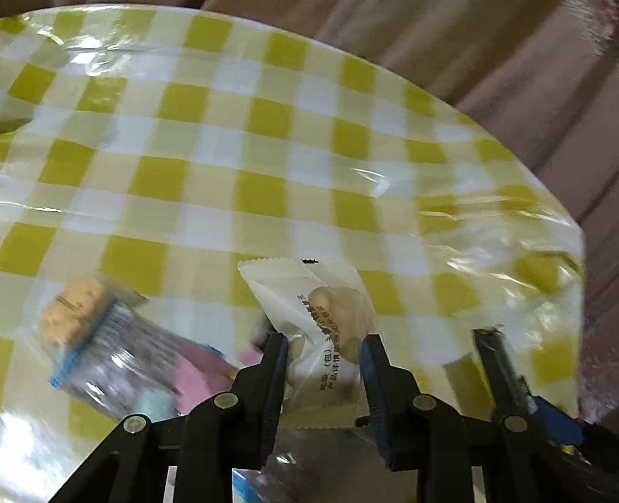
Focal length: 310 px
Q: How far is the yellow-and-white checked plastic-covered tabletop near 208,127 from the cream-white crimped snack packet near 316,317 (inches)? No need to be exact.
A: 12 in
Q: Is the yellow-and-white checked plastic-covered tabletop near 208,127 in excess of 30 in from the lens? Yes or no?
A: no
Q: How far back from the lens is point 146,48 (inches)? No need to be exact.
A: 12 in
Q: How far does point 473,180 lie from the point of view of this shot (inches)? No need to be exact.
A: 15 in
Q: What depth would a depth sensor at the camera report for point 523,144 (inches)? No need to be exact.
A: 19 in
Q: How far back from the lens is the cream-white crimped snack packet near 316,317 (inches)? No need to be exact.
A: 5 in
